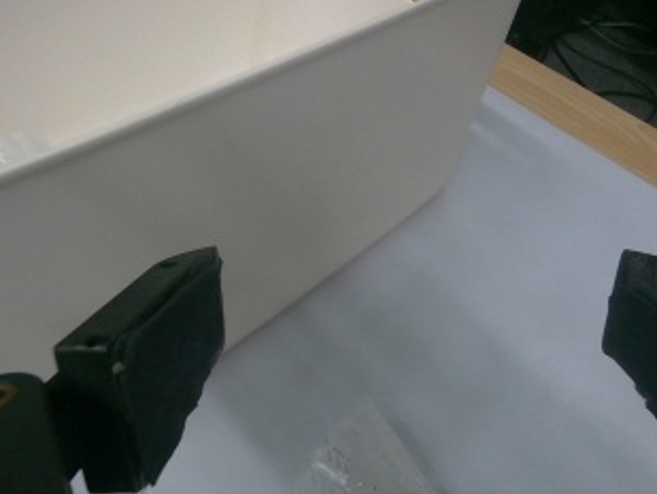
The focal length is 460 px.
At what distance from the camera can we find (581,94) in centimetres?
38.6

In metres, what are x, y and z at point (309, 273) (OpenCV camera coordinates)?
(-0.008, 0.012, 0.215)

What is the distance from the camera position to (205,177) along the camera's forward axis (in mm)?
122

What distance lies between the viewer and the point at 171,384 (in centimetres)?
7.2

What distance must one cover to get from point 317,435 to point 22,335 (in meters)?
0.12

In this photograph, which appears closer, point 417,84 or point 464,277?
point 417,84

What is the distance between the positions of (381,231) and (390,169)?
0.05 metres

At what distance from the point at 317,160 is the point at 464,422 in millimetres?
138

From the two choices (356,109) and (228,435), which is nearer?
(356,109)

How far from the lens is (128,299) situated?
0.237 ft

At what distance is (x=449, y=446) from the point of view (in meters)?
0.20

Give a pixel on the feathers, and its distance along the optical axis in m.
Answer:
(360,467), 0.196 m

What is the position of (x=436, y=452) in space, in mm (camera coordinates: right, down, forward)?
(48, 90, 199)

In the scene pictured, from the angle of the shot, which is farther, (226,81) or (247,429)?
(247,429)

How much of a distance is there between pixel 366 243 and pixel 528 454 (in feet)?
0.41

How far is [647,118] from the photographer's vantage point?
1333mm

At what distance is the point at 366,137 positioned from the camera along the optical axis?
0.16 m

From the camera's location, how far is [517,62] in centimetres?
40.8
